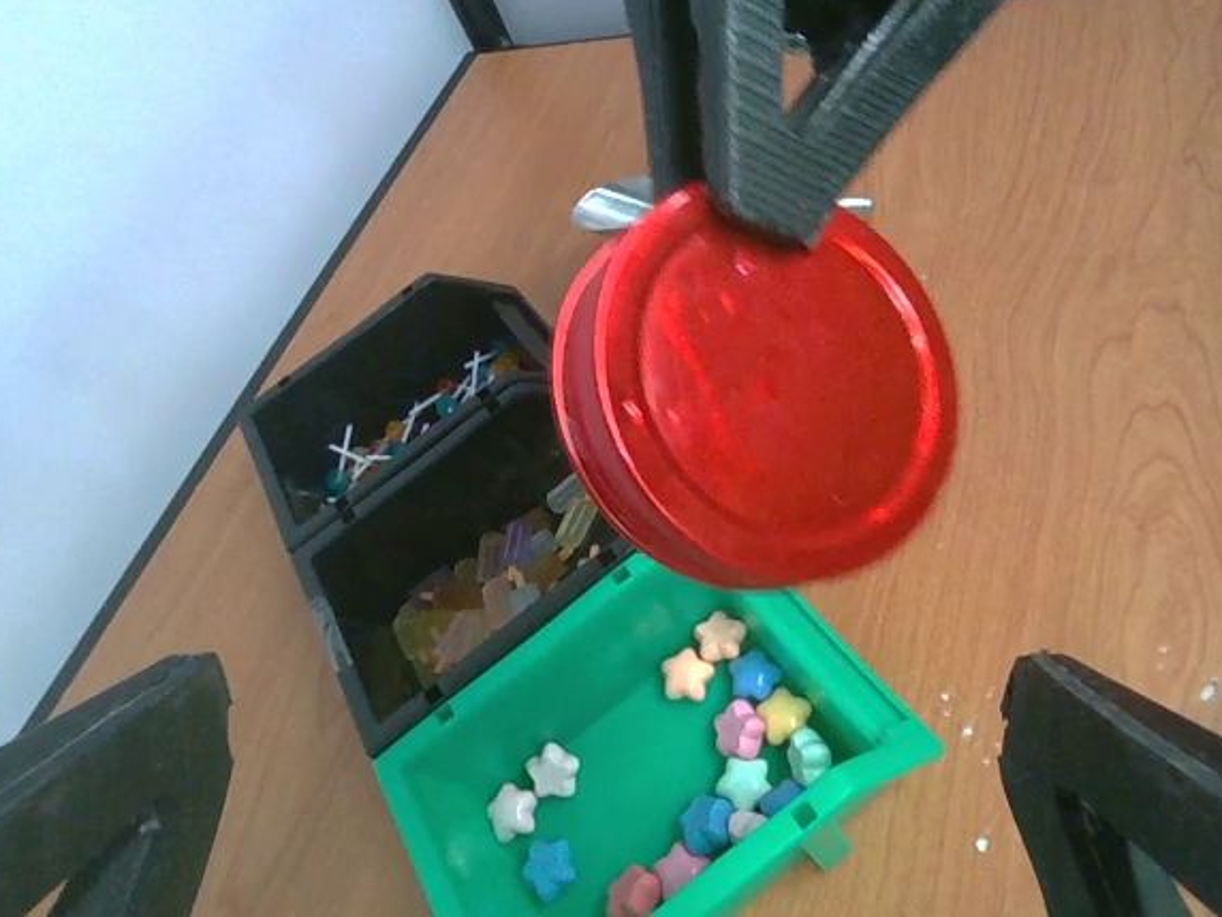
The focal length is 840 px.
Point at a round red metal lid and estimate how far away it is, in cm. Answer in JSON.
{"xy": [778, 383], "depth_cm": 12.1}
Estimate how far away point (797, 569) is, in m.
0.116
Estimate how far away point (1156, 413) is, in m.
0.382
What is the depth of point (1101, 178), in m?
0.469
